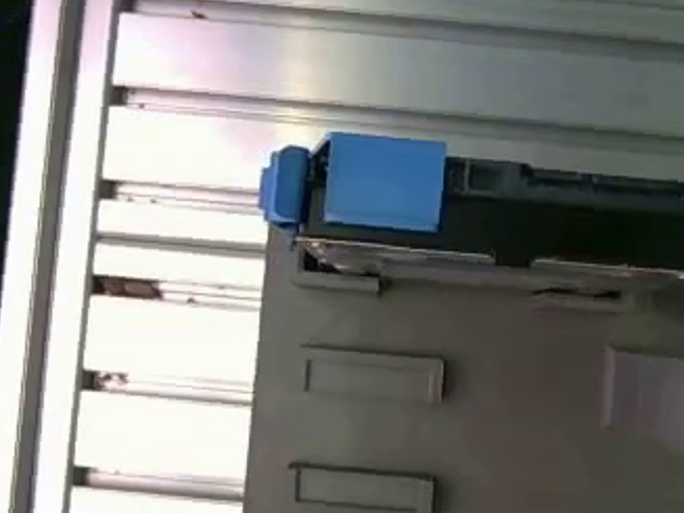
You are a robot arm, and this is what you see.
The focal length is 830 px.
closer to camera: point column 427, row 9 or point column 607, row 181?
point column 607, row 181

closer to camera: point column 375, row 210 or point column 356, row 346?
point column 375, row 210

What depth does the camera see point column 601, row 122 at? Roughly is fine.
344 millimetres

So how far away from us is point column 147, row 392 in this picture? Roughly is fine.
350 millimetres

